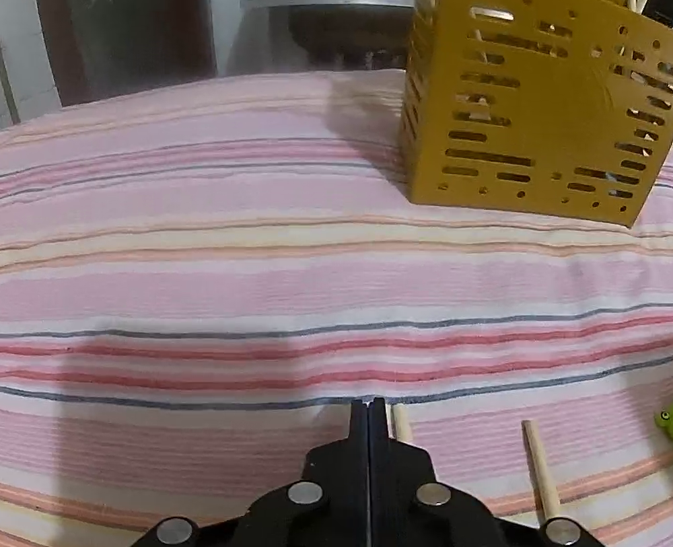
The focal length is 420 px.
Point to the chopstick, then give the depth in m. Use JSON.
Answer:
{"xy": [402, 423], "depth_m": 0.133}

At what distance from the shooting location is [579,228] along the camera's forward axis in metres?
0.208

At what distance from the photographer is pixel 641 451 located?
11.8 cm

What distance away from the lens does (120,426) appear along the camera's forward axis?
12.8 centimetres

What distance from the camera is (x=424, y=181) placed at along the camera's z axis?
20.9 cm

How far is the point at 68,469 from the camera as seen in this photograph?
0.115 metres

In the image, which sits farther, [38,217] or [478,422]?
[38,217]

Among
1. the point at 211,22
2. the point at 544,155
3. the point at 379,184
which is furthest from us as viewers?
the point at 211,22

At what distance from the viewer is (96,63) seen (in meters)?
1.233

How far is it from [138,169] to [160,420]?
6.63 inches

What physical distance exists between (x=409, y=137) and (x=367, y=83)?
0.131 metres

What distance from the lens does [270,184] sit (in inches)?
8.75

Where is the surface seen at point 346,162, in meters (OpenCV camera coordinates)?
(0.006, -0.065, 0.238)

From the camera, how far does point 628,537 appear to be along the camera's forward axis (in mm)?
96

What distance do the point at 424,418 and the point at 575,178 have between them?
6.28 inches

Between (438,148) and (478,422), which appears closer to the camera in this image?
(478,422)

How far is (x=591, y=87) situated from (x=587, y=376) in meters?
0.137

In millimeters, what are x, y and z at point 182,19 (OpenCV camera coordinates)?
(-544, -892, 1185)
